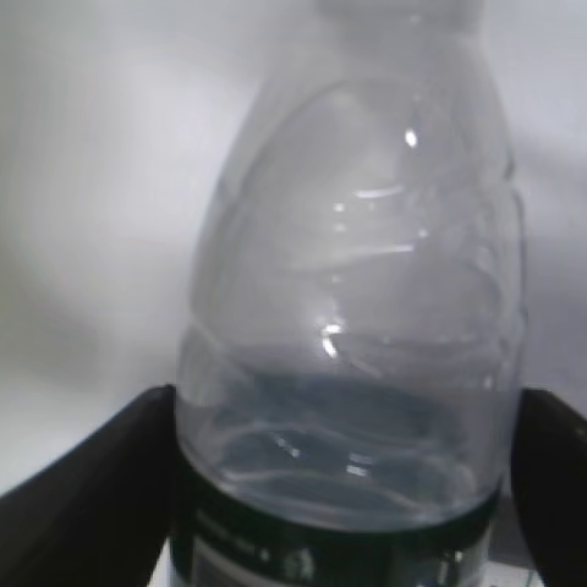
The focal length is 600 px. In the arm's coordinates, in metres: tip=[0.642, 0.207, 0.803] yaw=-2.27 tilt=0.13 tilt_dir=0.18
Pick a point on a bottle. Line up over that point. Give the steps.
Bottle: at (347, 385)
Where the gripper would land: (348, 436)
Gap right in the image ~ -0.002 m
Gap up in the image ~ 0.007 m
Image right, in the arm's axes = (cos(yaw), sin(yaw)) = (cos(-2.27), sin(-2.27)) = (-0.644, -0.765)
Image up, in the arm's axes = (-sin(yaw), cos(yaw)) = (0.765, -0.644)
Move = gap right * image right + gap up * image up = -0.002 * (-0.644, -0.765) + 0.007 * (0.765, -0.644) = (0.007, -0.003) m
Target = tip + move = (0.642, 0.207) + (0.007, -0.003) = (0.649, 0.204) m
Distance to move = sqrt(0.007**2 + (-0.003)**2) = 0.008 m
Lined up before moving (within 0.02 m)? 0.008 < 0.02, so yes
